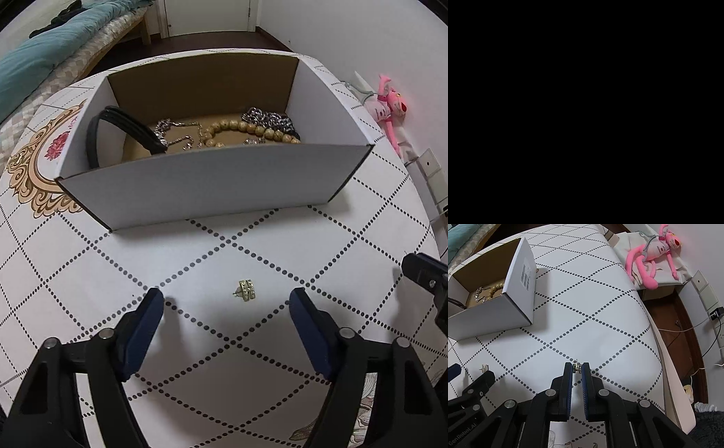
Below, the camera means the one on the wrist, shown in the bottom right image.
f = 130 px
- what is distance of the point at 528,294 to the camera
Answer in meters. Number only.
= 0.157
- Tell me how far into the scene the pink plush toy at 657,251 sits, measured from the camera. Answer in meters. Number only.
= 0.489
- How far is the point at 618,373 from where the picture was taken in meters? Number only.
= 0.142
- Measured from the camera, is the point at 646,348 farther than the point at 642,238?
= no
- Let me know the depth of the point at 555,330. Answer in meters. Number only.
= 0.164
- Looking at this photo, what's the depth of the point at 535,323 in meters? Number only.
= 0.168
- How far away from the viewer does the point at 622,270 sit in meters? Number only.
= 0.195
